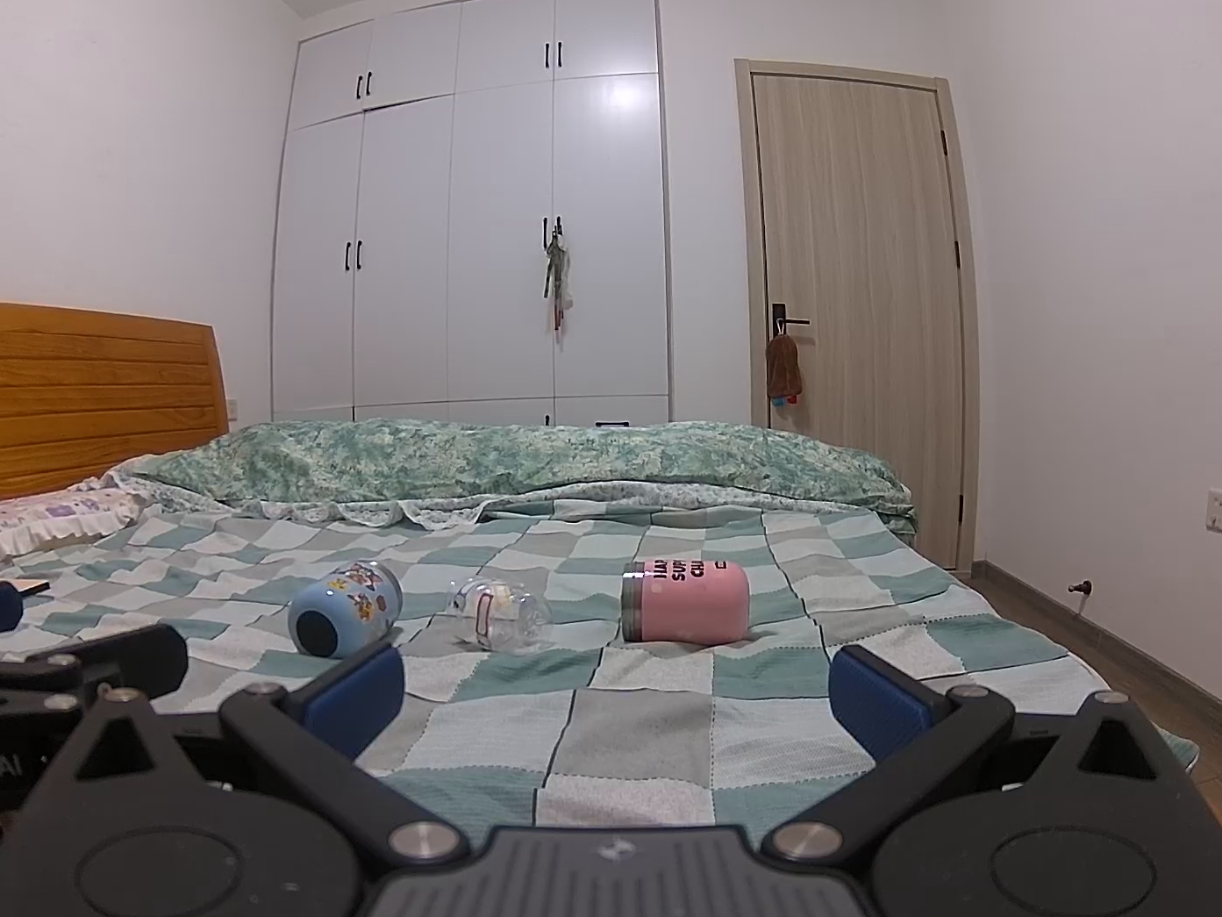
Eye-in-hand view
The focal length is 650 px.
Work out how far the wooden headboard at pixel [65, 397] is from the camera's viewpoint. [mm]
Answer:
1256 mm, roughly.
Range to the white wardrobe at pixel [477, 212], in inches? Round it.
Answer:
About 90 in.
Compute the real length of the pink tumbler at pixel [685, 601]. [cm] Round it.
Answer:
About 11 cm.
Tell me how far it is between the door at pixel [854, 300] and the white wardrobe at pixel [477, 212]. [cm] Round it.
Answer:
145 cm
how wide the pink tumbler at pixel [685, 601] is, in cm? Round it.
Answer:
Looks like 7 cm.
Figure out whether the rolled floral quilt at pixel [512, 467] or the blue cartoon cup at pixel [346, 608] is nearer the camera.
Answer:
The blue cartoon cup is the nearer one.
